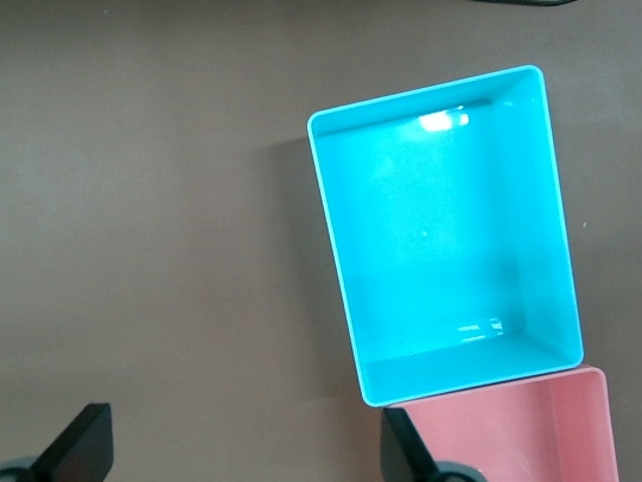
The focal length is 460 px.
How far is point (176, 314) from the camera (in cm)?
59.7
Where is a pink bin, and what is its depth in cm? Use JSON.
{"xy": [536, 432], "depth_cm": 59.2}
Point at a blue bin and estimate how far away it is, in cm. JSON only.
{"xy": [439, 185], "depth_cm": 57.0}
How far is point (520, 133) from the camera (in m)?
0.511
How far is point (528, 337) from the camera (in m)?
0.568
